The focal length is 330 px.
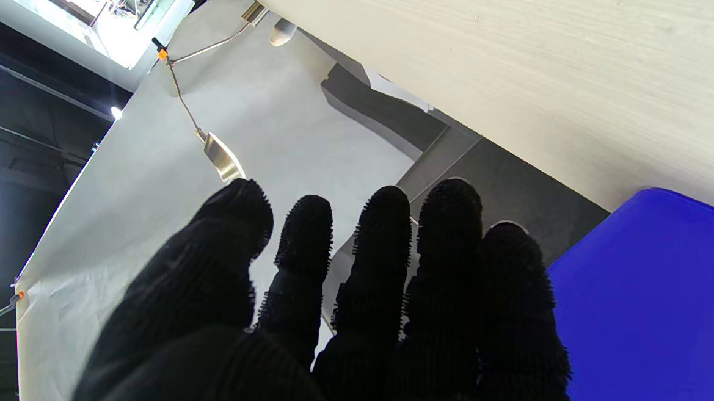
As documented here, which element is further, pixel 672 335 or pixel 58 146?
pixel 58 146

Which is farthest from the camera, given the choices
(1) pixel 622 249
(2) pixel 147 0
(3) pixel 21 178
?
(2) pixel 147 0

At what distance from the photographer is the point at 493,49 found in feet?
0.88

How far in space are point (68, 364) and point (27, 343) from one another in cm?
25.8

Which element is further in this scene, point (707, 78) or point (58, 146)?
point (58, 146)

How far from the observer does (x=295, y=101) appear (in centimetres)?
81.4

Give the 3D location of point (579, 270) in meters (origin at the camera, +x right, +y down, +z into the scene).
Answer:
(0.172, 0.054, 0.266)

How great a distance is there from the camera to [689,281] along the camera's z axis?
22.2cm

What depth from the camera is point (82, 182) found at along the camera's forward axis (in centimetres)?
95.8

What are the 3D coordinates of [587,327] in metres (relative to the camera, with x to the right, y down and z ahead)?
(0.162, 0.090, 0.241)

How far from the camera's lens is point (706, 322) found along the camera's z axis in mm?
206

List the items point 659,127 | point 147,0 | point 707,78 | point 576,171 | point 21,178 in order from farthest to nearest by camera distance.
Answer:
point 147,0 → point 21,178 → point 576,171 → point 659,127 → point 707,78

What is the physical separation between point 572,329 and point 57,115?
20.617ft

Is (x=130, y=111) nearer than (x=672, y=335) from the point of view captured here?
No

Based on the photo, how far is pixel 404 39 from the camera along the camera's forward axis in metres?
0.38

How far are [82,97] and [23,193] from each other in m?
2.36

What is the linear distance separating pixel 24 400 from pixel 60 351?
0.17 m

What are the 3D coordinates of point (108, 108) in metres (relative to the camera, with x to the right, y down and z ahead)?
(-3.917, -1.445, 5.033)

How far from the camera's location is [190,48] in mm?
879

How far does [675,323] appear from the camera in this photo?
0.21 metres

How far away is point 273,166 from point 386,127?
28.0cm

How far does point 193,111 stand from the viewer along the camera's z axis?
2.863 feet

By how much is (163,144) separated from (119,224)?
27.0 centimetres
